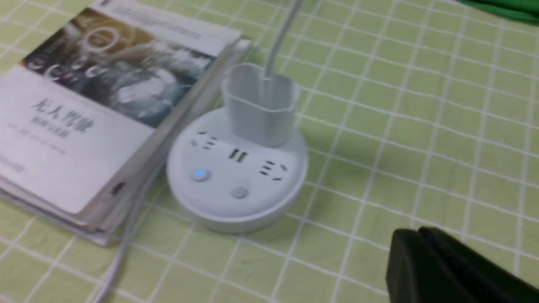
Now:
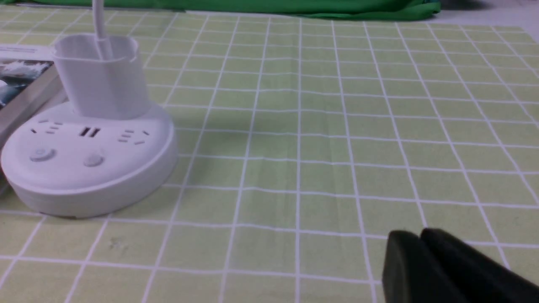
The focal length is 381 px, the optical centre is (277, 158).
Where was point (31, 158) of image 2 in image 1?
[191, 177]
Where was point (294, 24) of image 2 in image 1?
[458, 17]
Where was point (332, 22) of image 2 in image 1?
[502, 23]
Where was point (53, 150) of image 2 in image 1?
[208, 173]
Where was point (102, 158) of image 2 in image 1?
[245, 191]
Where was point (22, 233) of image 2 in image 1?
[179, 232]
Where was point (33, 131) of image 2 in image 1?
[194, 143]
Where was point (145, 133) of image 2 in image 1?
[283, 168]
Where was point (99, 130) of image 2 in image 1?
[246, 155]
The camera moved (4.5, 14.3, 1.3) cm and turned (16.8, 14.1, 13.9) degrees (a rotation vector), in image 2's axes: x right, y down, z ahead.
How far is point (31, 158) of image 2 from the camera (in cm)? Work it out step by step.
Match in image 1: (191, 177)
Lens distortion: small
With the camera's turn undone = (191, 177) rotated by (-16.8, -14.1, -13.9) degrees = (98, 338)
Shift in y = 338 - 158 = 180 px
Pixels from centre = 338 - 158 = 180 px
Depth = (focal length * move down - pixels from centre * move ahead) / shift = (381 * 14.3 - 180 * 1.3) / 180 = (5448.3 - 234) / 180 = 5214.3 / 180 = 29.0 cm
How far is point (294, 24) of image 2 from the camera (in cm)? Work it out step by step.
Match in image 1: (458, 17)
Lens distortion: small
With the camera's turn undone = (458, 17) rotated by (-16.8, -14.1, -13.9) degrees = (325, 116)
Shift in y = 116 - 24 = 92 px
Pixels from centre = 116 - 158 = -42 px
Depth = (focal length * move down - pixels from centre * move ahead) / shift = (381 * 14.3 - (-42) * 1.3) / 92 = (5448.3 - (-54.6)) / 92 = 5502.9 / 92 = 59.8 cm
